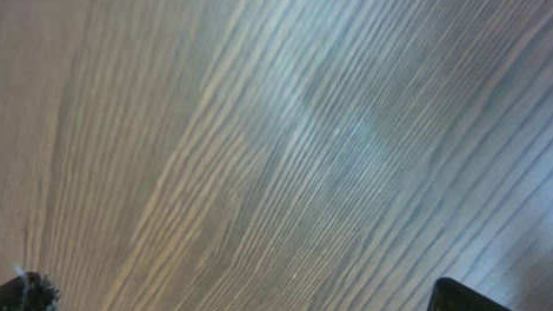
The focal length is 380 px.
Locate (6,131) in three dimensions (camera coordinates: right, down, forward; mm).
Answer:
(-273, -24, 363)

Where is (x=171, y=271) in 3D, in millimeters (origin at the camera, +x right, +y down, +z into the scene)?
(-100, 110, 354)

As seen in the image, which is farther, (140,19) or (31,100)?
(31,100)

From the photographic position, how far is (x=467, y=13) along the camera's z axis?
233 millimetres

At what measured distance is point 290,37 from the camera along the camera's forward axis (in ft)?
0.86

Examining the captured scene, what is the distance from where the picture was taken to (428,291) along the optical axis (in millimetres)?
290

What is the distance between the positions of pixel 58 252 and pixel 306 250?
0.897 feet

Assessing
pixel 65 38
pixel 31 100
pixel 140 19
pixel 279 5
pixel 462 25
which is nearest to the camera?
pixel 462 25

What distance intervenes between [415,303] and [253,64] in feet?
0.71

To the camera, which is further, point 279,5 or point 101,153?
point 101,153

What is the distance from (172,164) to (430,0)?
223 millimetres

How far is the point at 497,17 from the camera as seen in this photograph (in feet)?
0.76

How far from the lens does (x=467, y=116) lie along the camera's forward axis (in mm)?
249

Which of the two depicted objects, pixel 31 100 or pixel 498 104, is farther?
pixel 31 100

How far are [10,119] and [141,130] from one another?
0.511 feet

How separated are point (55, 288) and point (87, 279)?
0.05m

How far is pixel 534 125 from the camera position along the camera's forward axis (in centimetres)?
24.1

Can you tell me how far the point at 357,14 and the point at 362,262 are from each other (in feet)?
0.59

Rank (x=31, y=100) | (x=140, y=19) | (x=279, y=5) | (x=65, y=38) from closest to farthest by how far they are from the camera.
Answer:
(x=279, y=5), (x=140, y=19), (x=65, y=38), (x=31, y=100)

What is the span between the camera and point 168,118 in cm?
30.8

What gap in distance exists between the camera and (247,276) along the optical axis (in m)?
0.33

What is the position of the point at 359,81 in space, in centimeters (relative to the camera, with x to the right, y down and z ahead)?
(5.5, -4.9, 26.1)

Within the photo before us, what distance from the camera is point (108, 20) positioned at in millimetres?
297
